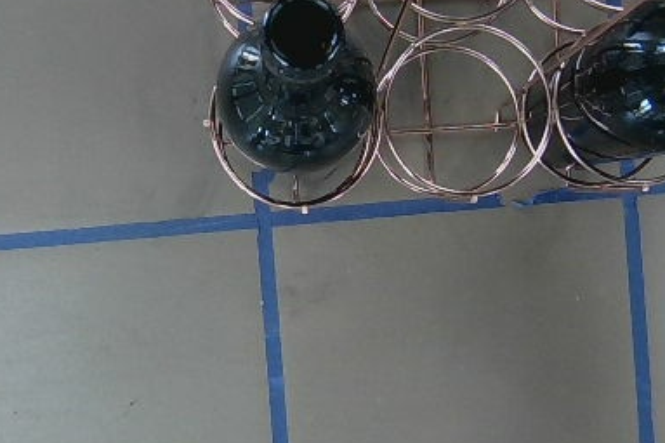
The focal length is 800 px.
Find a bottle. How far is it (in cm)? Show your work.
Pixel: (308, 125)
Endpoints: (243, 34), (353, 145)
Apparent size = √((353 - 243)² + (145 - 34)²) = 156 px
Actual size ≈ 6.7 cm
Depth = focal length × actual size / apparent size = 800 × 6.7 / 156 = 34.4 cm
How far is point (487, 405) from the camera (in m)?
0.519
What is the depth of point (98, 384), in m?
0.509
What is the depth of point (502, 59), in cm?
51.5
